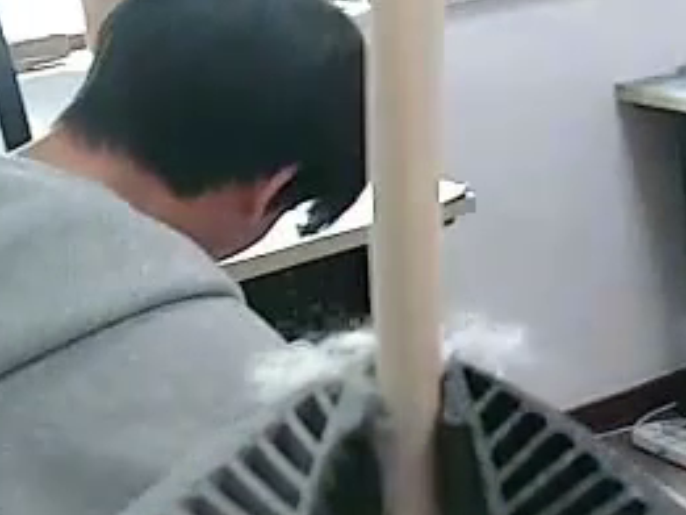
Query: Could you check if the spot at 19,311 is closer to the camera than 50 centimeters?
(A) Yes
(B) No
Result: (B) No
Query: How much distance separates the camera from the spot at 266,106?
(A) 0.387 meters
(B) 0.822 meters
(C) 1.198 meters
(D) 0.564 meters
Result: (B) 0.822 meters
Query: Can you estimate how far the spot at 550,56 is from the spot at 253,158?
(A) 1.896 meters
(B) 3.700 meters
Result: (A) 1.896 meters
